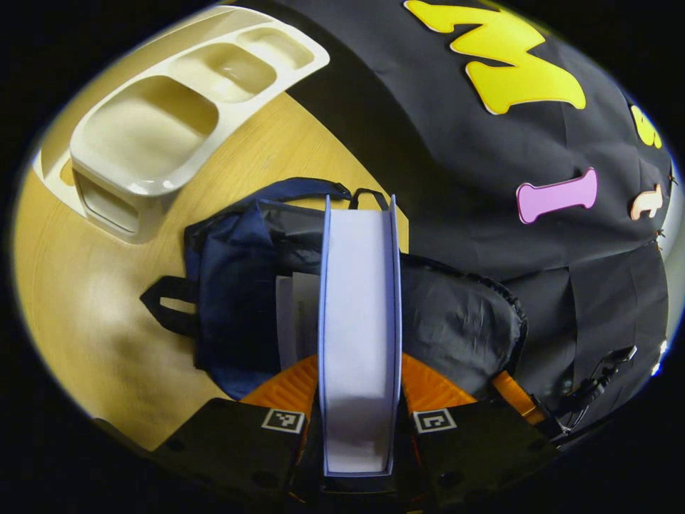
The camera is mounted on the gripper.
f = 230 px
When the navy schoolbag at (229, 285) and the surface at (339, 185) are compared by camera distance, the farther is the surface at (339, 185).
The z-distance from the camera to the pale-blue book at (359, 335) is 10.1 centimeters.
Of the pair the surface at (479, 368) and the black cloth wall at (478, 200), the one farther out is the black cloth wall at (478, 200).
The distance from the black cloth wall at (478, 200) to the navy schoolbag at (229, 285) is 60.9 centimeters.
